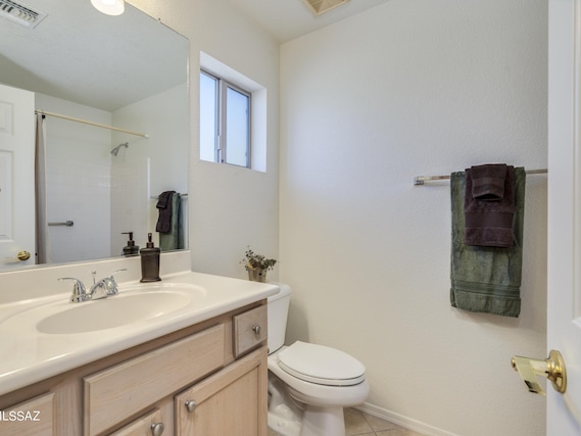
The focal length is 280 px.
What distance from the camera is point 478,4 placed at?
4.63 feet

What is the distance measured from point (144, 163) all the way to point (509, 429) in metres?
2.08

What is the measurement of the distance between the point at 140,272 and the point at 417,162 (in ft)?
4.86

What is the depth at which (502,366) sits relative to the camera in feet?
4.47

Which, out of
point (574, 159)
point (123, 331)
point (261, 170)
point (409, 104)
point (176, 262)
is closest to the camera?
point (574, 159)

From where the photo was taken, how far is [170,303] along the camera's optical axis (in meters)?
0.97

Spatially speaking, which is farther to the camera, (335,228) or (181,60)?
(335,228)

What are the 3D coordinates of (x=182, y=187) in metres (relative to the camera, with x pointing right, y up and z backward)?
(-0.53, 0.15, -1.33)

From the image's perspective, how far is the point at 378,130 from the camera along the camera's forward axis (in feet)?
5.43

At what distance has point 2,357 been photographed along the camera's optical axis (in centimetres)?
47

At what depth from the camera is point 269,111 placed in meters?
1.91

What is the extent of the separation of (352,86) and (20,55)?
1554mm

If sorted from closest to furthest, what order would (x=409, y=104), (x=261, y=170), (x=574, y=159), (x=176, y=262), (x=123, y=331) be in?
(x=574, y=159), (x=123, y=331), (x=176, y=262), (x=409, y=104), (x=261, y=170)

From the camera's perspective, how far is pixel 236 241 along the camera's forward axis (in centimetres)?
163

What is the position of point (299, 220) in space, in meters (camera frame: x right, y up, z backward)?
(0.06, -0.01, -1.92)

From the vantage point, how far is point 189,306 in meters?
0.77

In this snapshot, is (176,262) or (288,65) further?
(288,65)

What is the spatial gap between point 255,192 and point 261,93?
0.70m

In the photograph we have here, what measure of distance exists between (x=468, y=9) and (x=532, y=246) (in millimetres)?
1198

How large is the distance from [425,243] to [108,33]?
176 centimetres

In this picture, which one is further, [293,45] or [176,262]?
[293,45]

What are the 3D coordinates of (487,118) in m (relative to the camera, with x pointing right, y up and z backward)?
(0.96, 0.48, -1.40)

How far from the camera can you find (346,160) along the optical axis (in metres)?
1.75
